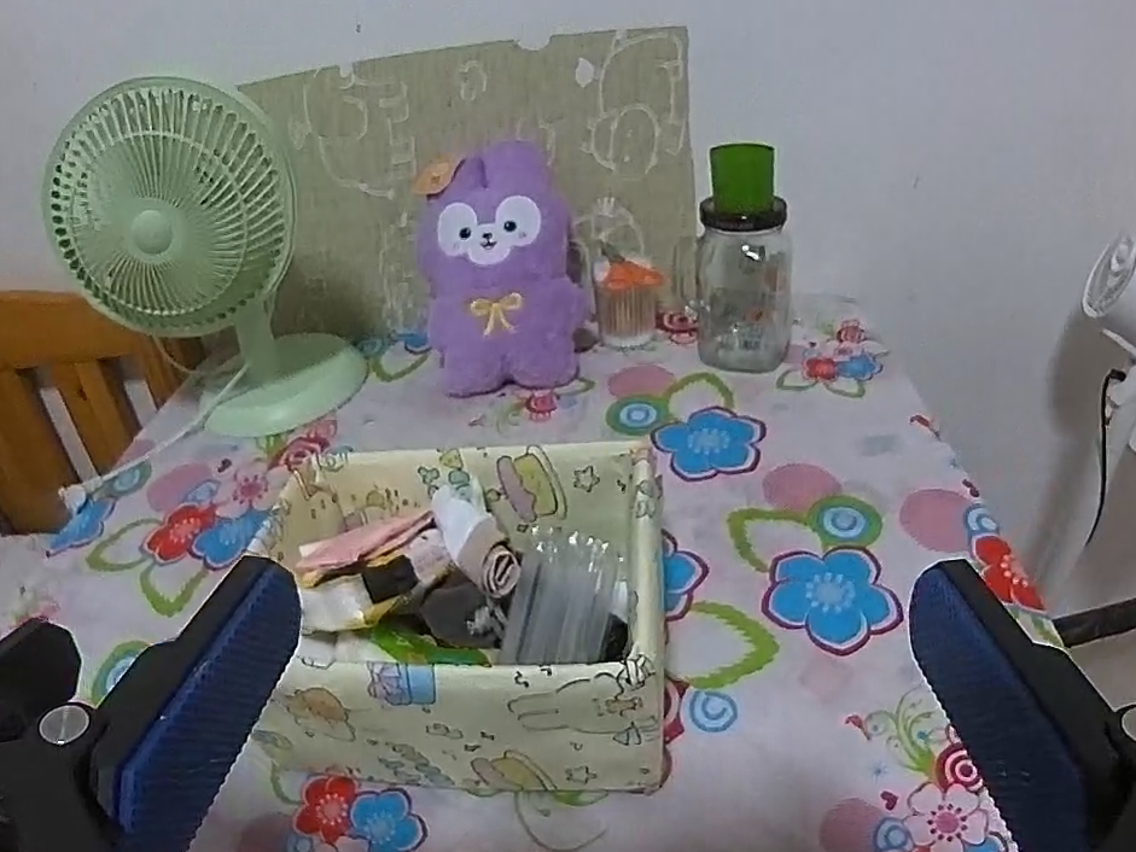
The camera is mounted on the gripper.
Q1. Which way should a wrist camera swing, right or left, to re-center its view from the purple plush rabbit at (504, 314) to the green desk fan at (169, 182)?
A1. Left

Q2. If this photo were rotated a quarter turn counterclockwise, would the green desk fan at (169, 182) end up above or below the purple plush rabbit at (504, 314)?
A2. Below

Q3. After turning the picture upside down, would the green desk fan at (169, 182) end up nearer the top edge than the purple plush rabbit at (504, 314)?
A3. No

